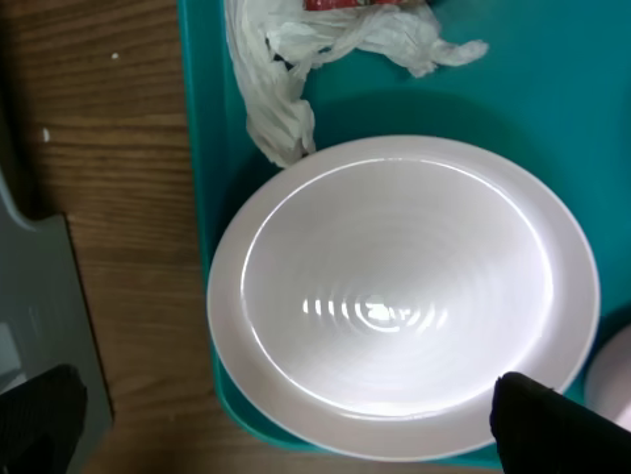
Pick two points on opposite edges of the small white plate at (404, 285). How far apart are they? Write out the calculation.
Actual size ≈ 18.5 cm
Edge pixels: (208, 298), (598, 298)
Apparent size = 598 - 208 = 390 px
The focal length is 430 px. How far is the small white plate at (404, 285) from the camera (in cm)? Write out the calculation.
Depth = focal length * actual size / apparent size = 430 * 18.5 / 390 = 20.4 cm
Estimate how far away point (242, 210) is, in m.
0.20
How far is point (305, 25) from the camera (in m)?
0.15
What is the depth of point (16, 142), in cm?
22.6
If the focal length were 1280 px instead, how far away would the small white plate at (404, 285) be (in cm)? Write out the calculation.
Depth = focal length * actual size / apparent size = 1280 * 18.5 / 390 = 60.7 cm
